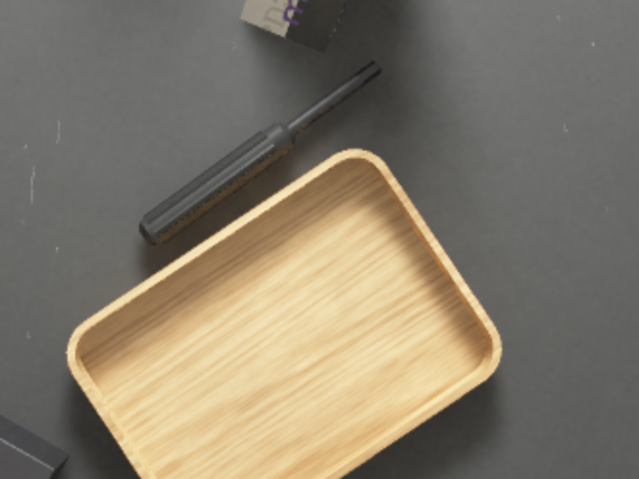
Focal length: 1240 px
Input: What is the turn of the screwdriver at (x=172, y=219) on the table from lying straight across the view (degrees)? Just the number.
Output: 36
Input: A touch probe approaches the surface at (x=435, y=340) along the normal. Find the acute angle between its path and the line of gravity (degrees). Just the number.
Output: 0
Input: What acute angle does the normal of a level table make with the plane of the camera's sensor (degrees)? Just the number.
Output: 86
